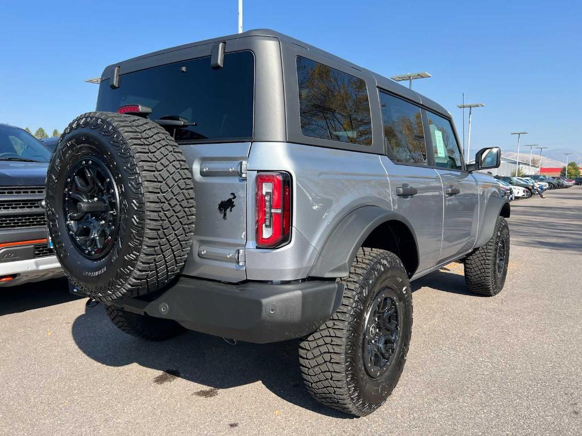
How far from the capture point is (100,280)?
2307 millimetres

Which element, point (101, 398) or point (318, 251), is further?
point (101, 398)

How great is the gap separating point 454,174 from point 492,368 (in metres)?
1.78

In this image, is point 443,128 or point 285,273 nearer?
point 285,273

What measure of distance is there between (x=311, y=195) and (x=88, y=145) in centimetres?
117

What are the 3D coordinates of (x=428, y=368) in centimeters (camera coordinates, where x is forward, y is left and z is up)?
(324, -99, -108)

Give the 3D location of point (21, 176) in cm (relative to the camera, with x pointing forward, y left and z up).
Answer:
(404, 240, 37)

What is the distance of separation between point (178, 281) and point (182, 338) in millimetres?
1598

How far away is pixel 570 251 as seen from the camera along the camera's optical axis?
853 centimetres

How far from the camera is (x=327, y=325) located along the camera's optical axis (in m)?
2.41

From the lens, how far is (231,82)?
2.46m

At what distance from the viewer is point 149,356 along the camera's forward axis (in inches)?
137

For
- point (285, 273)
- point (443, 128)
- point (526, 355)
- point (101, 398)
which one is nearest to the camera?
point (285, 273)

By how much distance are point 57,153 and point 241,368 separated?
6.16ft

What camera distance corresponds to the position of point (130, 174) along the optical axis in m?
2.13

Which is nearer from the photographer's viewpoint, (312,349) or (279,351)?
(312,349)

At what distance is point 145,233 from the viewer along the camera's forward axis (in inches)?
83.2

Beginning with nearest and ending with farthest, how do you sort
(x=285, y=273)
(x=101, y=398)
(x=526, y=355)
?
(x=285, y=273) < (x=101, y=398) < (x=526, y=355)

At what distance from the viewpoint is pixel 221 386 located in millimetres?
2994

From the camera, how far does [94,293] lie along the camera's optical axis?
239 centimetres

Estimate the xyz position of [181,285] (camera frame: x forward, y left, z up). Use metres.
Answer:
(2.38, 0.58, -0.35)

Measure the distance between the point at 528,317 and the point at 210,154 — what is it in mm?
3701

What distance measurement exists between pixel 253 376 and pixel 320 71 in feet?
6.77
